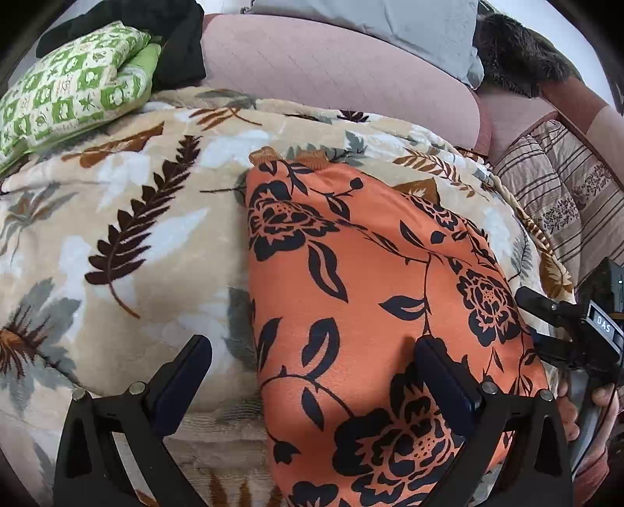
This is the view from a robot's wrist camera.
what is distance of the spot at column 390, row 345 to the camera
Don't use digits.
four inches

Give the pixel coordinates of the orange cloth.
column 370, row 292

